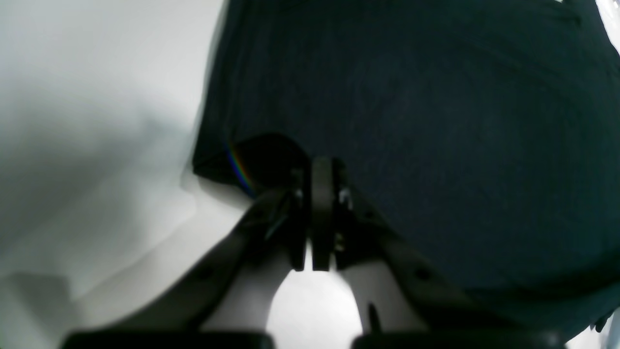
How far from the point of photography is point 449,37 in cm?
26.2

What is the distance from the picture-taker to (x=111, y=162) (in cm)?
15.5

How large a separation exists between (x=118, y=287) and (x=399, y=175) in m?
0.20

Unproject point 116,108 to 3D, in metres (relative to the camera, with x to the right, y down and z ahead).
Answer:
(-0.122, -0.042, 0.159)

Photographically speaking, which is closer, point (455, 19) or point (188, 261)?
point (188, 261)

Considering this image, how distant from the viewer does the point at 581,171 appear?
0.29m

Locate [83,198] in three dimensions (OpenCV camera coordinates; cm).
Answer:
(-13.2, 1.2, 14.8)

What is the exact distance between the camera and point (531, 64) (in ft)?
0.98

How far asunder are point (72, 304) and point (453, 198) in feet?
0.86

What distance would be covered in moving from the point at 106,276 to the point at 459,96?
0.31 metres

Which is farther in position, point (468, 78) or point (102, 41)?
point (468, 78)

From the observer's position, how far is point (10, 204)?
0.14m

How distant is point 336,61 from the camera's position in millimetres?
215

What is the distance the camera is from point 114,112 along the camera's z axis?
15.9cm

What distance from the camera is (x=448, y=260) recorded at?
20.7 cm

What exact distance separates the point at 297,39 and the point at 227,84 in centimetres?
6.9

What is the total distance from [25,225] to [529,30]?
1.609ft

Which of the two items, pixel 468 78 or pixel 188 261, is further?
pixel 468 78

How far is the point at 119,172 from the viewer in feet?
0.51

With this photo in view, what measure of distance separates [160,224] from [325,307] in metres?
0.12

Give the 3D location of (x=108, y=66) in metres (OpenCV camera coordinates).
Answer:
(-0.128, -0.068, 0.161)
